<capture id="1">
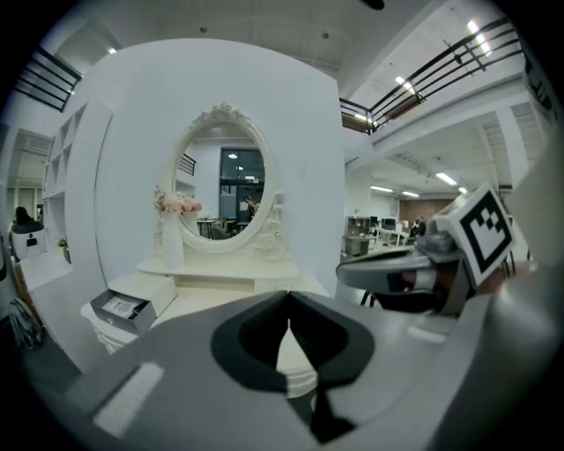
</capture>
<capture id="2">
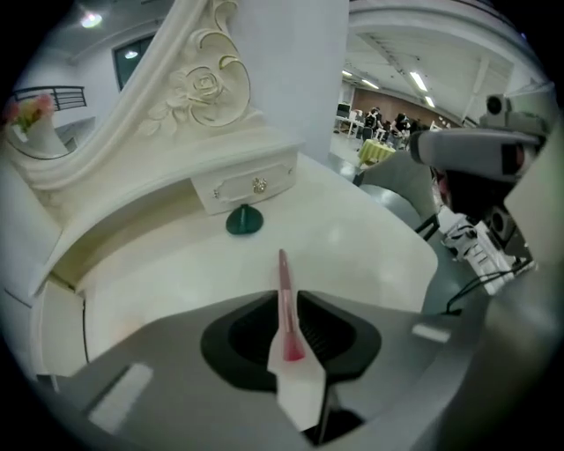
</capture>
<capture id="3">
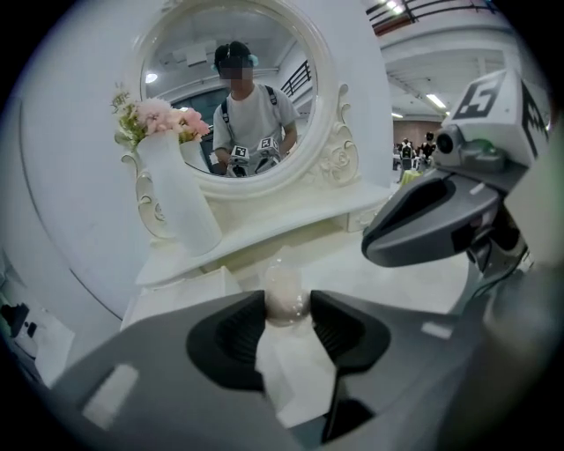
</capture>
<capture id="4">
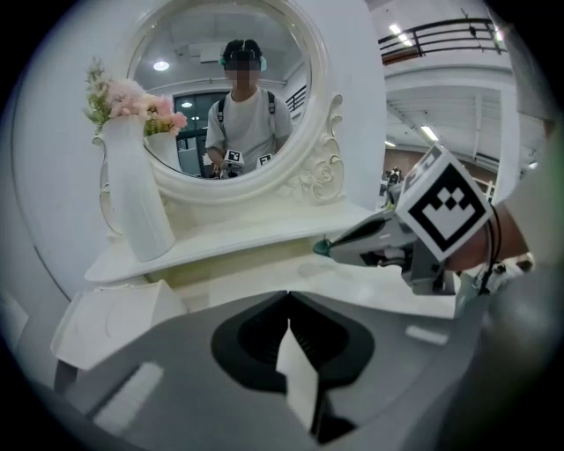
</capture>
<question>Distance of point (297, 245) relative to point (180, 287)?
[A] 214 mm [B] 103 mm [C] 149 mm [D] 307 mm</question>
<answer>[D]</answer>
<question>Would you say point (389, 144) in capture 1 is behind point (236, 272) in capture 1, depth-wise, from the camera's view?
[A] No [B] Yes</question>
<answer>[B]</answer>
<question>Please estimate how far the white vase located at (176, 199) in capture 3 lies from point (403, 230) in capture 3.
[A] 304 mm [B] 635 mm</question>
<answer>[A]</answer>
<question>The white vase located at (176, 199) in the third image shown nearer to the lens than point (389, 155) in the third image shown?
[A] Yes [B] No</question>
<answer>[A]</answer>
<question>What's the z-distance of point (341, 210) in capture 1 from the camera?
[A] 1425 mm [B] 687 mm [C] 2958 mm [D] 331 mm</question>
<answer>[B]</answer>
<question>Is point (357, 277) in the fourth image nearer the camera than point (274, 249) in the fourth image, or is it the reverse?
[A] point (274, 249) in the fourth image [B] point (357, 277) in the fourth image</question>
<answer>[B]</answer>
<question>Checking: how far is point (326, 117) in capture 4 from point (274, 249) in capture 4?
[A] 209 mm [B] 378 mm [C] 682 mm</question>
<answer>[B]</answer>
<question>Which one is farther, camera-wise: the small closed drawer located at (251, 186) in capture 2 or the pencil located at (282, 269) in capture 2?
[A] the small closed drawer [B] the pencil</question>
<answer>[A]</answer>
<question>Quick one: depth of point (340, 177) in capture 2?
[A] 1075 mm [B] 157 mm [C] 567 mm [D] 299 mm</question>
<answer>[D]</answer>
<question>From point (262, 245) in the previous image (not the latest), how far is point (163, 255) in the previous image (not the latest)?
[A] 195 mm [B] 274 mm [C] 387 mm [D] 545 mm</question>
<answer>[B]</answer>
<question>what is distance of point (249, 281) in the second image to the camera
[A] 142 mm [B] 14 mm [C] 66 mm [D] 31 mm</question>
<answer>[A]</answer>
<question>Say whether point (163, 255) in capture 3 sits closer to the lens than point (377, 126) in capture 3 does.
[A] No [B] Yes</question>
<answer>[B]</answer>
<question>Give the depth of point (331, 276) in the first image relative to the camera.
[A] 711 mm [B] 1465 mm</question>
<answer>[A]</answer>
